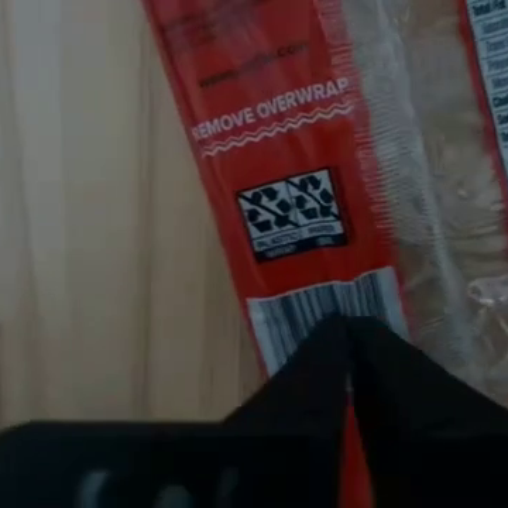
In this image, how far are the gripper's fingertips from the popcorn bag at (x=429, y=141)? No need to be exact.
Around 5 cm.

